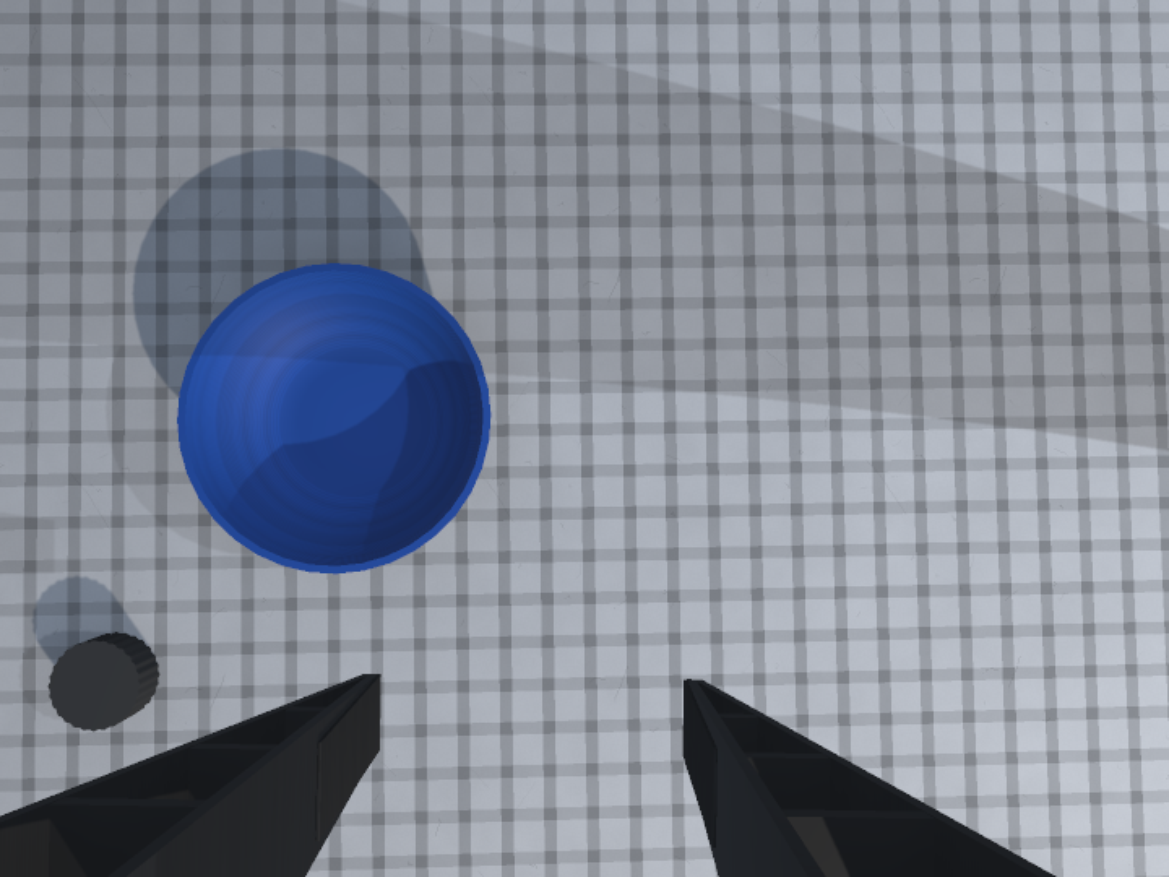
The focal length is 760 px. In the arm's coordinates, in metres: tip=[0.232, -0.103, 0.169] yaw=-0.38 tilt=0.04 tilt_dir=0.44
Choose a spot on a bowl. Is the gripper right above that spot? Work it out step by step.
Bowl: pixel (333, 418)
Going straight down, the gripper lands at: (548, 586)
Error right in the picture ≈ -0.093 m
Error up in the picture ≈ 0.071 m
Picture right, in the arm's axes = (cos(yaw), sin(yaw)) = (cos(-0.38), sin(-0.38)) = (0.929, -0.371)
Picture up, in the arm's axes = (-sin(yaw), cos(yaw)) = (0.371, 0.929)
Move = error right × picture right + error up × picture up = -0.093 × (0.929, -0.371) + 0.071 × (0.371, 0.929) = (-0.060, 0.100) m
Target = tip + move = (0.232, -0.103) + (-0.060, 0.100) = (0.172, -0.003) m
Distance to move = √((-0.060)² + 0.100²) = 0.117 m
Lined up (within 0.02 m)? 0.117 ≥ 0.02, so no
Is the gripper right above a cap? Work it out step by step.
Cap: pixel (103, 681)
Going straight down, the gripper lands at: (548, 586)
Error right in the picture ≈ -0.179 m
Error up in the picture ≈ -0.038 m
Picture right, in the arm's axes = (cos(yaw), sin(yaw)) = (cos(-0.38), sin(-0.38)) = (0.929, -0.371)
Picture up, in the arm's axes = (-sin(yaw), cos(yaw)) = (0.371, 0.929)
Move = error right × picture right + error up × picture up = -0.179 × (0.929, -0.371) + (-0.038) × (0.371, 0.929) = (-0.180, 0.031) m
Target = tip + move = (0.232, -0.103) + (-0.180, 0.031) = (0.052, -0.072) m
Distance to move = √((-0.180)² + 0.031²) = 0.183 m
Lined up (within 0.02 m)? 0.183 ≥ 0.02, so no
